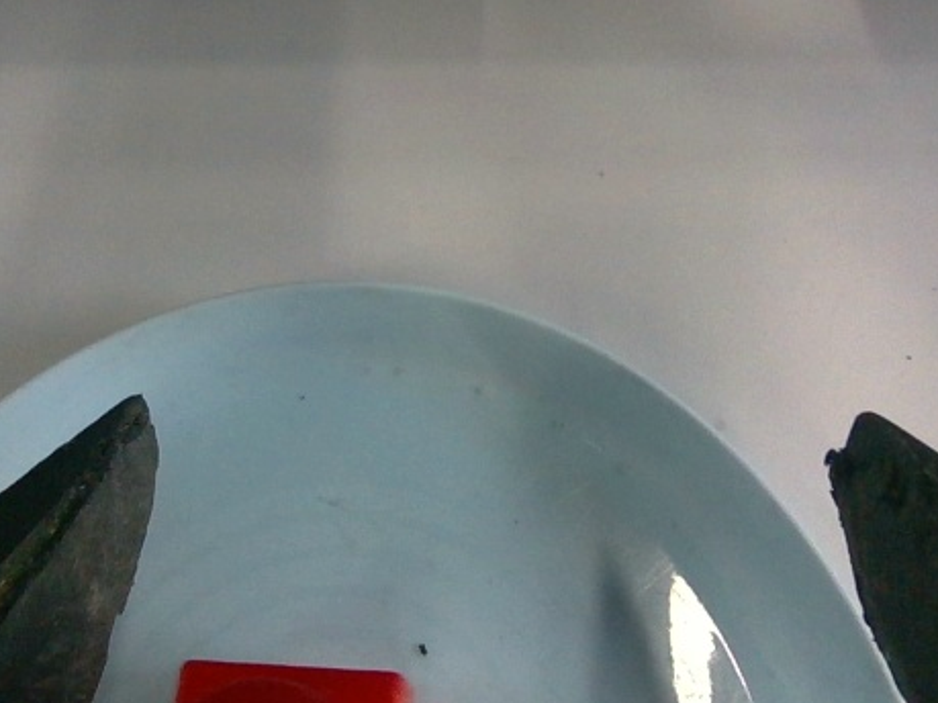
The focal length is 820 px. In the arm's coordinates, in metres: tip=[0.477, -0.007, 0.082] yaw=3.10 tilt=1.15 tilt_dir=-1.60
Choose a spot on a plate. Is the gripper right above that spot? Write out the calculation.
Plate: at (430, 473)
Spot straight below the gripper: (483, 560)
Offset right in the image ≈ -0.011 m
Offset up in the image ≈ 0.017 m
Image right, in the arm's axes = (cos(yaw), sin(yaw)) = (cos(3.10), sin(3.10)) = (-0.999, 0.042)
Image up, in the arm's axes = (-sin(yaw), cos(yaw)) = (-0.042, -0.999)
Move = offset right × image right + offset up × image up = -0.011 × (-0.999, 0.042) + 0.017 × (-0.042, -0.999) = (0.010, -0.017) m
New position = tip + move = (0.477, -0.007) + (0.010, -0.017) = (0.487, -0.024) m
Length of the move = √(0.010² + (-0.017)²) = 0.01972 m
Lined up (within 0.02 m)? 0.01972 < 0.02, so yes
